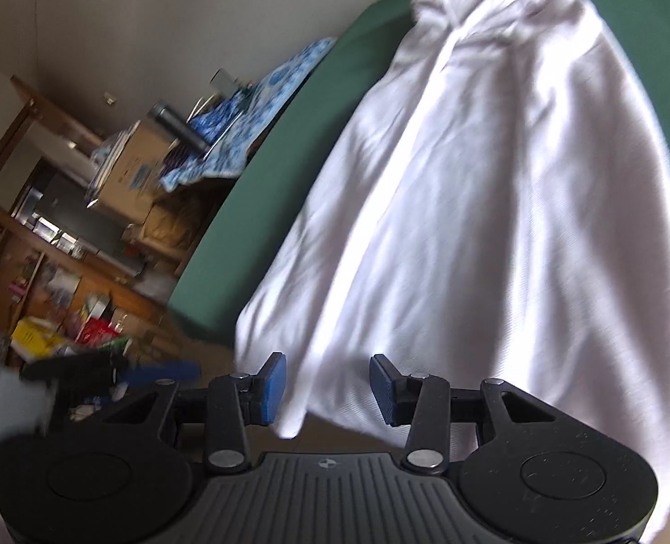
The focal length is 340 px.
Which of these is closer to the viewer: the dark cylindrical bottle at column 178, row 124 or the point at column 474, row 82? the point at column 474, row 82
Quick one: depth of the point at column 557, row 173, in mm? approximately 159mm
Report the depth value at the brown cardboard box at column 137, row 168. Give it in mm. approximately 1181mm
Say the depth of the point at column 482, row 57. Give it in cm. approximately 25.2cm
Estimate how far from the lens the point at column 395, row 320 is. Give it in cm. approximately 18.6cm
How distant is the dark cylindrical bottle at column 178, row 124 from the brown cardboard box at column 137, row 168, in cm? approximately 55.1cm
